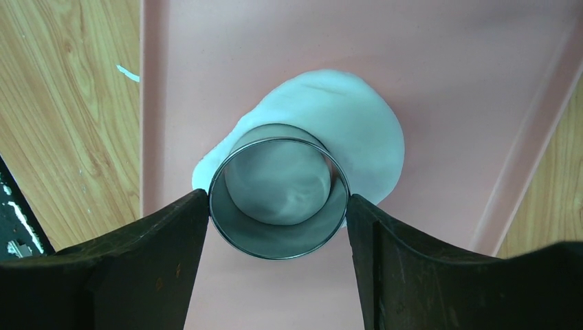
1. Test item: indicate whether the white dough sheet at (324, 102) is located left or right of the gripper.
right
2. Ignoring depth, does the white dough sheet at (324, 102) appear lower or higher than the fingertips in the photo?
higher
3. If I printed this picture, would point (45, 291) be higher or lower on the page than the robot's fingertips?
lower
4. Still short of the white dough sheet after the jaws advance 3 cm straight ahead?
yes
